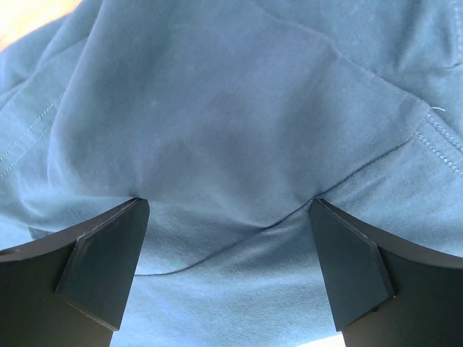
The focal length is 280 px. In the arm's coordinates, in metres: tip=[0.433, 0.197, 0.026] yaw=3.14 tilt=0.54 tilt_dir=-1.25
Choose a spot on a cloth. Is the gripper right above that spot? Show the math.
Cloth: pixel (230, 112)
Going straight down, the gripper lands at: (227, 207)
Gap right in the image ≈ 0.002 m
Gap up in the image ≈ 0.049 m
Image right, in the arm's axes = (cos(yaw), sin(yaw)) = (cos(3.14), sin(3.14)) = (-1.000, 0.002)
Image up, in the arm's axes = (-sin(yaw), cos(yaw)) = (-0.002, -1.000)
Move = gap right × image right + gap up × image up = 0.002 × (-1.000, 0.002) + 0.049 × (-0.002, -1.000) = (-0.002, -0.049) m
New position = tip + move = (0.433, 0.197) + (-0.002, -0.049) = (0.431, 0.148) m
Distance to move = √((-0.002)² + (-0.049)²) = 0.049 m
Lined up (within 0.02 m)? 0.049 ≥ 0.02, so no
